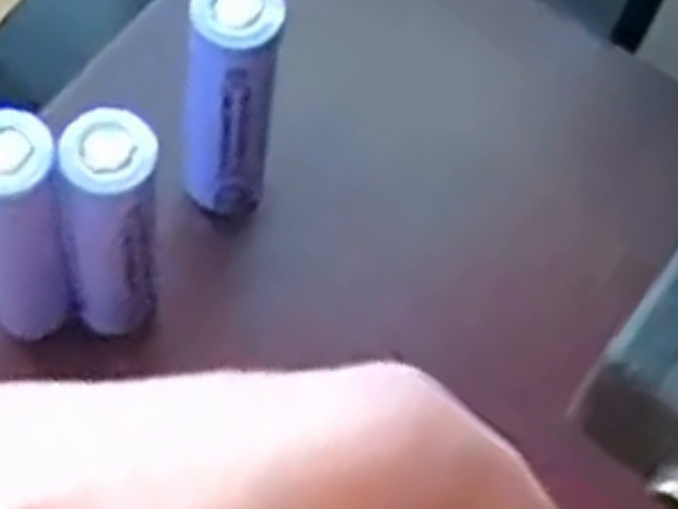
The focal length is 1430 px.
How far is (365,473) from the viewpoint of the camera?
0.500 ft

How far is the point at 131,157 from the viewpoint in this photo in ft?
0.663

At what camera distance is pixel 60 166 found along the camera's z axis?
0.662ft

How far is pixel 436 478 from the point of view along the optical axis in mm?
158

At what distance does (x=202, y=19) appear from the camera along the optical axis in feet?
0.707
